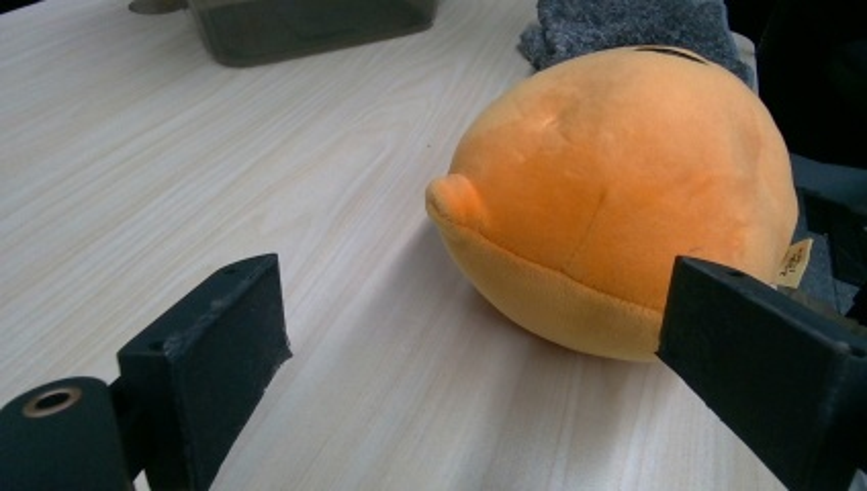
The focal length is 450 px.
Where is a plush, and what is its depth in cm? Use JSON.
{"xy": [624, 205], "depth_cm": 13.3}
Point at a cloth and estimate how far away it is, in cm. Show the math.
Pixel: (624, 25)
Endpoints: (524, 31), (731, 39)
Span in the image = sqrt((731 - 524)^2 + (39 - 31)^2) = 207 px
True span: about 16.7 cm
Distance = focal length * true span / span in the image = 450 * 16.7 / 207 = 36.3 cm
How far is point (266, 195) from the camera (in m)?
0.247
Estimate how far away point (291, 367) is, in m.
0.182
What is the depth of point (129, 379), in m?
0.061
